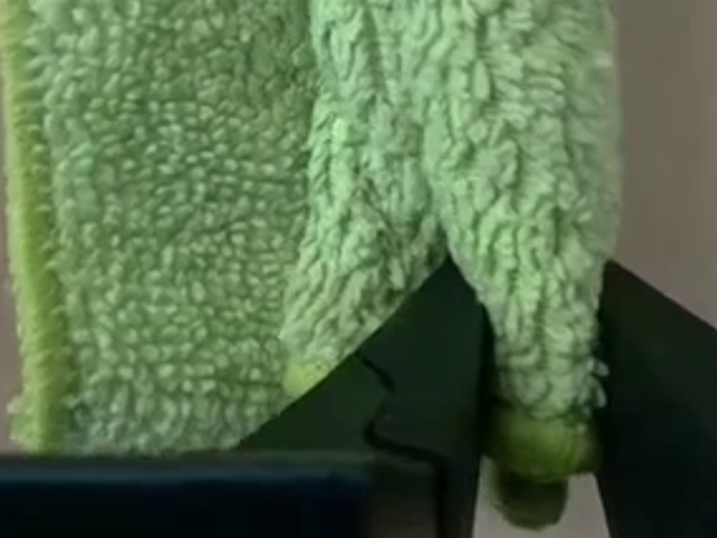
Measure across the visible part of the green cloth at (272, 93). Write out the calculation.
Physical span ≈ 7.8 cm
Endpoints: (3, 93), (612, 93)
Span in the image = 612 - 3 = 609 px
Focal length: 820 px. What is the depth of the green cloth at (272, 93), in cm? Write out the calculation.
Distance from the camera = focal length × physical span / span in the image = 820 × 7.8 / 609 = 10.5 cm
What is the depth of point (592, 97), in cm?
9.3
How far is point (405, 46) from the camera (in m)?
0.098
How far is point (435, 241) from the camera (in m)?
0.105
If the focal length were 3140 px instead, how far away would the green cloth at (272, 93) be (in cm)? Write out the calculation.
Distance from the camera = focal length × physical span / span in the image = 3140 × 7.8 / 609 = 40.2 cm
